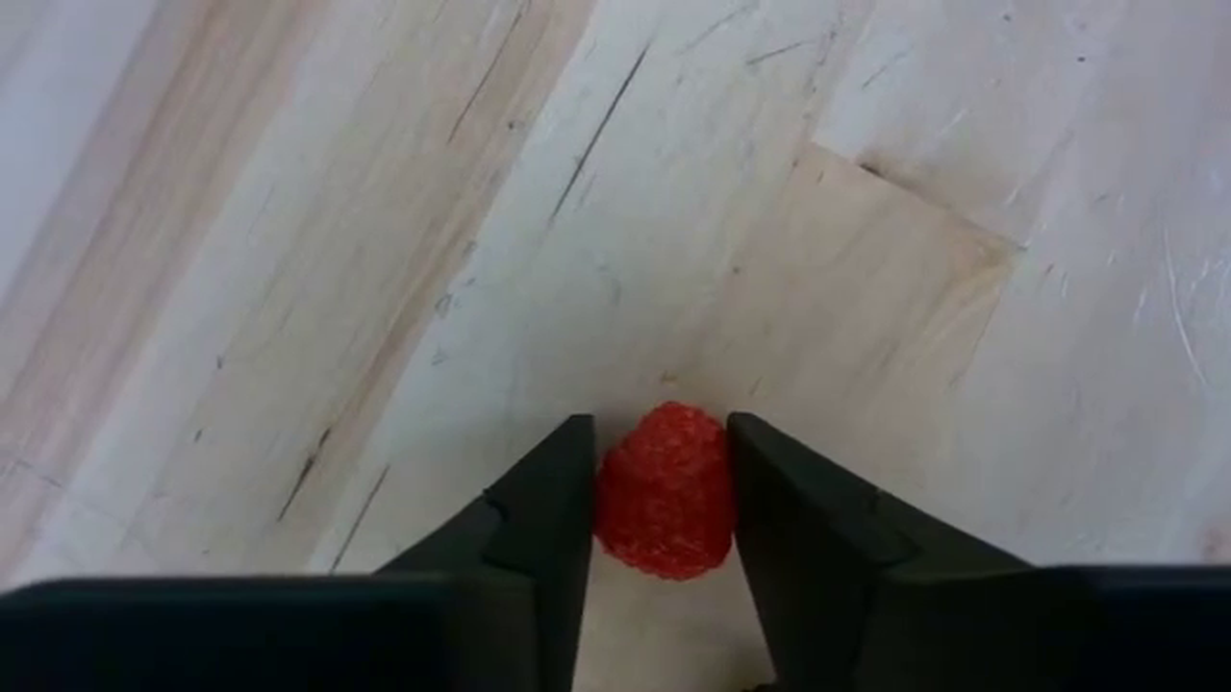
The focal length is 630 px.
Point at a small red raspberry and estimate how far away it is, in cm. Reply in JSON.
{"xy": [666, 489], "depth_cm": 9.4}
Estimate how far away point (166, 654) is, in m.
0.036
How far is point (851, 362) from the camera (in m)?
0.107
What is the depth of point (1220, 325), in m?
0.109
